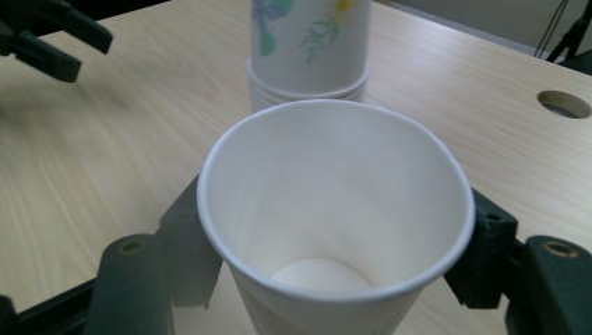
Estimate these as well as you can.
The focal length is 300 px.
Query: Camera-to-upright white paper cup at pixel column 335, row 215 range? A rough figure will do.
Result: About 5 inches from the camera.
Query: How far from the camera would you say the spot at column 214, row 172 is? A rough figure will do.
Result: 3 inches or so.
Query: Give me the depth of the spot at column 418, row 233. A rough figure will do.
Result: That's 3 inches.
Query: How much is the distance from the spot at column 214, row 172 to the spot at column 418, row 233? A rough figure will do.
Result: Around 2 inches, point to point.
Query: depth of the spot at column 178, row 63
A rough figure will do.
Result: It's 15 inches away.
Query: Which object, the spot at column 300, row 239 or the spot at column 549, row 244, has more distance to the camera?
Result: The spot at column 300, row 239 is further away.
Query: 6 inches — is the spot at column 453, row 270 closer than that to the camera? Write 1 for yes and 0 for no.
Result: 1
